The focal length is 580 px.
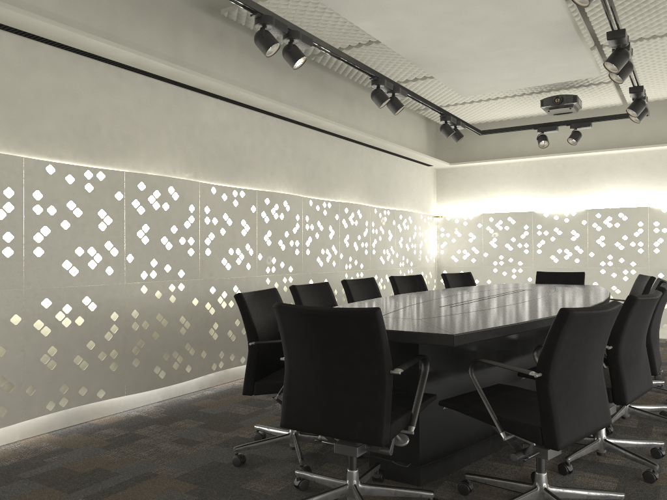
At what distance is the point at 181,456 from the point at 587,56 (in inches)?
129

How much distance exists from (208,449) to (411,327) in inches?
49.8

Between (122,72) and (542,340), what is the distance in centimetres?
288

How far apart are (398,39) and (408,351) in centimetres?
190

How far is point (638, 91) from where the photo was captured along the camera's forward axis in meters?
3.94

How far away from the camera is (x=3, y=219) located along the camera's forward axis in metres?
2.76

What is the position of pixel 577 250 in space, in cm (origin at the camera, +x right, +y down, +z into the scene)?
(274, 1, 649)

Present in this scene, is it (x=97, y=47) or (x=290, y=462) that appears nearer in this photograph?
(x=290, y=462)

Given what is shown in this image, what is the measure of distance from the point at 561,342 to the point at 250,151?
10.2 feet

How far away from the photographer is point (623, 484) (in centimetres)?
231

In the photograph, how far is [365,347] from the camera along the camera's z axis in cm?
186

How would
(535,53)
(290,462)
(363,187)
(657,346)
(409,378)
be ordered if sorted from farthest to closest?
(363,187)
(535,53)
(657,346)
(290,462)
(409,378)

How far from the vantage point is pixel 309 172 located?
5.06 meters

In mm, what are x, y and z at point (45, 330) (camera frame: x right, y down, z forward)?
(-1495, 418, 3003)

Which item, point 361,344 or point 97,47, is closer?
point 361,344

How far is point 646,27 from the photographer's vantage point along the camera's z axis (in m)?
4.03

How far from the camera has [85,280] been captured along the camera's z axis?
3106 millimetres

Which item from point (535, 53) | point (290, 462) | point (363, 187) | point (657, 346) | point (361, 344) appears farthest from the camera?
point (363, 187)

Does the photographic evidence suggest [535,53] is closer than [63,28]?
No

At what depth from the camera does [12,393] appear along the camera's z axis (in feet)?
9.14

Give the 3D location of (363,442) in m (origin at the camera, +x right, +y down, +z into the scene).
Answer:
(0.10, 0.62, 1.86)

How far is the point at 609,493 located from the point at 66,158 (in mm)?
2960

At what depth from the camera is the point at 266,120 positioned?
4556 mm
